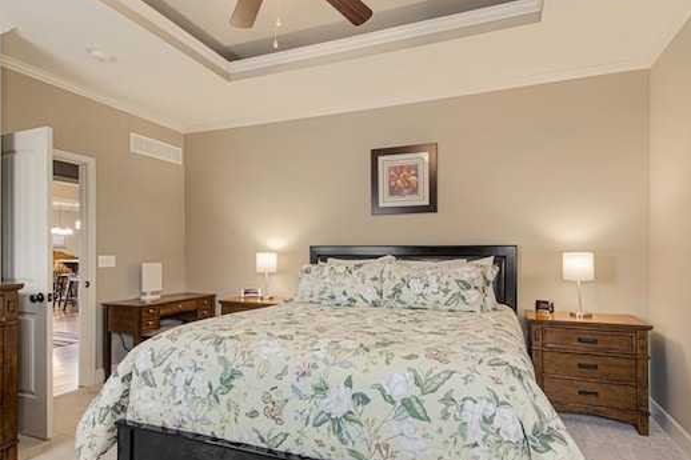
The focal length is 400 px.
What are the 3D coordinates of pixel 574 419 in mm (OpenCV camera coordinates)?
(1743, 1444, 2834)

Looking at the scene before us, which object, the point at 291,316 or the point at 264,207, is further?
the point at 264,207

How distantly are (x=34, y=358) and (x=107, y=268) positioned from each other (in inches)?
58.2

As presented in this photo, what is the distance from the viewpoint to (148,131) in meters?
4.67

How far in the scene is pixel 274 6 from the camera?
3012 mm

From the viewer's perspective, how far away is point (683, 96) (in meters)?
2.51

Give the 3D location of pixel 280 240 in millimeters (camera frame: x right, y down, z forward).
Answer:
(-719, 131, 4560)

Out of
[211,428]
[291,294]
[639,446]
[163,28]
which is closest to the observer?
[211,428]

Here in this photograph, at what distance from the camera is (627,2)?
7.99 feet

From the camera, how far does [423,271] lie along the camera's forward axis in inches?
123

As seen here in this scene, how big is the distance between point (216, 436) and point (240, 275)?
2.98 meters

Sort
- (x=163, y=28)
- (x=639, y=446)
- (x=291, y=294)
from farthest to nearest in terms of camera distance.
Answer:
(x=291, y=294)
(x=163, y=28)
(x=639, y=446)

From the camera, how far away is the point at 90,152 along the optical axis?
13.1ft

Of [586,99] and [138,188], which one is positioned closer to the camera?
[586,99]

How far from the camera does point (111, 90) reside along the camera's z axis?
4.01m

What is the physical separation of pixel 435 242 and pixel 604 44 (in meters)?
2.04

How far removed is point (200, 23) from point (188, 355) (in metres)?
2.60

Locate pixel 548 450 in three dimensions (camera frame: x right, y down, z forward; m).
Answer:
(0.71, 0.77, 1.31)

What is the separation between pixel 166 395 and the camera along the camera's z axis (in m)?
1.98

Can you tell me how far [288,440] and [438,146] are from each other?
2969mm

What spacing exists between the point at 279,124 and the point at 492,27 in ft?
8.42

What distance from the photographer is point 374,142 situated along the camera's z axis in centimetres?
414

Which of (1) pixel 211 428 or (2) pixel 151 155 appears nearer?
(1) pixel 211 428
